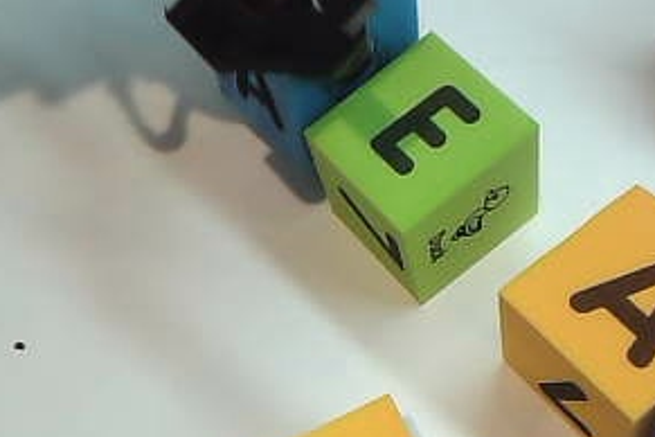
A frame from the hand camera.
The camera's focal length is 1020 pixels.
Input: Considering only horizontal position, should the green cube @ [426, 156] be moved right or left to be centred in the frame?
Output: Left
Input: Would the robot find the green cube @ [426, 156] narrow enough for its fingers, which open to 10 cm? Return a boolean.
Output: True
